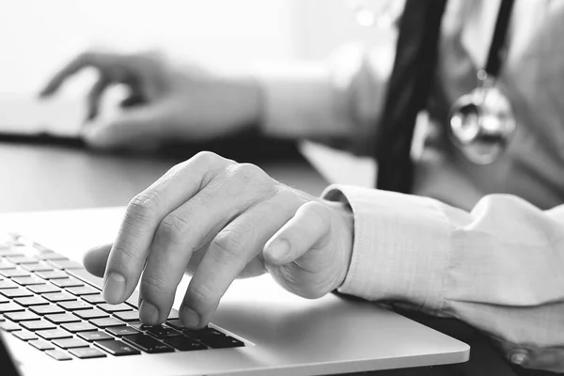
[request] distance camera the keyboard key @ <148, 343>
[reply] roughly 57.3 centimetres
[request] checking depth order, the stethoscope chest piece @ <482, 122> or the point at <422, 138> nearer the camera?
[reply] the stethoscope chest piece @ <482, 122>
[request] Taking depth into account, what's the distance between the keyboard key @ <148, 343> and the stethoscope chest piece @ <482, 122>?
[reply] roughly 45.0 centimetres
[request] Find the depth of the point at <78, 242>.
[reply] roughly 72.8 centimetres
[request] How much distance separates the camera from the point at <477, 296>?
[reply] roughly 68.0 centimetres
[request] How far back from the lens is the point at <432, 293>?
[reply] roughly 68.2 centimetres
